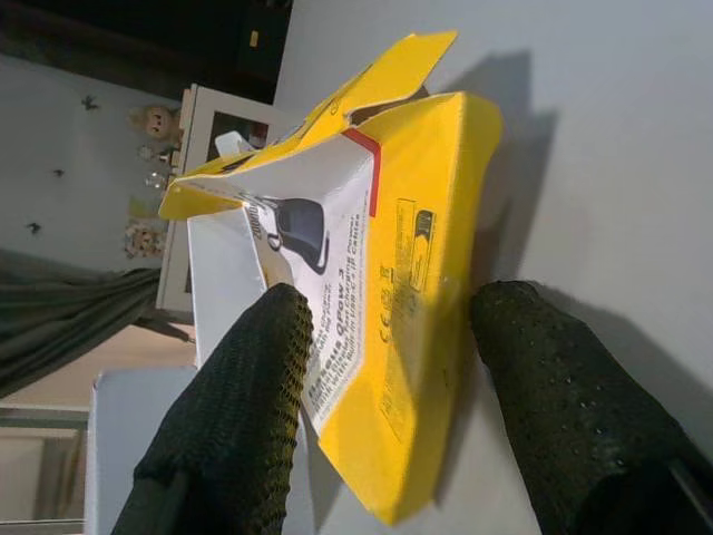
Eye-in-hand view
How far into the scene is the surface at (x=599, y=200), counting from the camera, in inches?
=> about 3.2 in
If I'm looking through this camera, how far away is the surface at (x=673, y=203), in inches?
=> about 2.7 in
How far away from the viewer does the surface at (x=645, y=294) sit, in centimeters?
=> about 7.1 cm
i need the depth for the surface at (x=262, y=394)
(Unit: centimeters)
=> about 7.0 cm
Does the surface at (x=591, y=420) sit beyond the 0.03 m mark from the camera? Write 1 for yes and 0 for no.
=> 1
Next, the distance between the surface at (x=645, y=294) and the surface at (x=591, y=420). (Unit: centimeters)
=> about 2.4 cm
